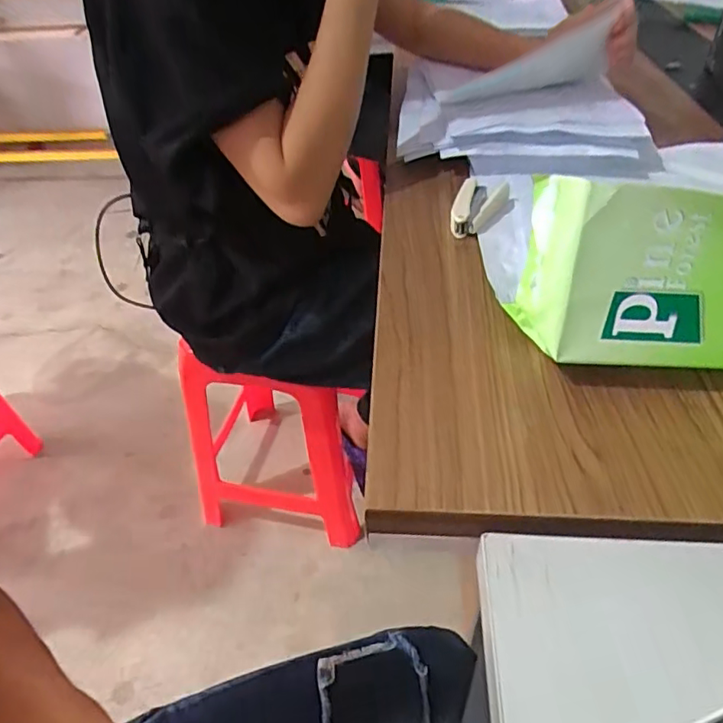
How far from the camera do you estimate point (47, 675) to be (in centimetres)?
27.9

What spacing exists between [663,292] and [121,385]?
1.521 m

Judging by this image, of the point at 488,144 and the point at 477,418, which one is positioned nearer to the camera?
the point at 477,418

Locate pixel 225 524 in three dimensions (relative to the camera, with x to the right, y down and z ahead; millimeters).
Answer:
(-285, 342, 1215)

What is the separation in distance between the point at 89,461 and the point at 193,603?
475 mm

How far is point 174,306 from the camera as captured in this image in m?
0.806

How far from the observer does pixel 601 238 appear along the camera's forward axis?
0.342 m

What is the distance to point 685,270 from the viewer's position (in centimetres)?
35.0

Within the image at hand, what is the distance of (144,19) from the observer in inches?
18.42

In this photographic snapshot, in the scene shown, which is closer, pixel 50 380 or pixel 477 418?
pixel 477 418

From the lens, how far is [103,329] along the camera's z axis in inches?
68.17

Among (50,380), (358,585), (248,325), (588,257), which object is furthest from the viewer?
(50,380)

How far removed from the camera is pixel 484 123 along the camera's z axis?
0.649m

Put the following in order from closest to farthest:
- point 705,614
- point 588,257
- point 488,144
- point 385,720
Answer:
point 705,614
point 588,257
point 385,720
point 488,144

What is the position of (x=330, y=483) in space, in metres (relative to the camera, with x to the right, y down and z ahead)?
(-0.059, 0.232, 1.103)

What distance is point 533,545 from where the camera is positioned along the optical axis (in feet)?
1.015

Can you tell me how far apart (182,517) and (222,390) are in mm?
317

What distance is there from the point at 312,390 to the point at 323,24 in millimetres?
554

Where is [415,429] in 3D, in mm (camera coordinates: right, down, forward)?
(35, 44, 378)

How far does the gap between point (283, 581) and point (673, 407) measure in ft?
2.751

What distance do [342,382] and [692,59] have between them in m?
1.090

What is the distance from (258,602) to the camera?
3.362 feet

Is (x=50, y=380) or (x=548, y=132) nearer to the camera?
(x=548, y=132)
